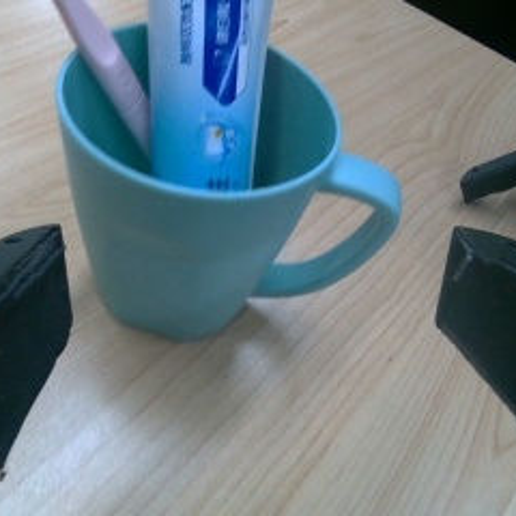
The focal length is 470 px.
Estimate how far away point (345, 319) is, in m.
0.227
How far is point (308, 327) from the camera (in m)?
0.221
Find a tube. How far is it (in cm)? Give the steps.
Location: (211, 87)
Endpoints: (149, 95), (261, 95)
Apparent span = 261 - 149 = 112 px
Real span ~ 3.6 cm
Distance = focal length * real span / apparent span = 470 * 3.6 / 112 = 15.1 cm
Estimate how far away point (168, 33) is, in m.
0.135
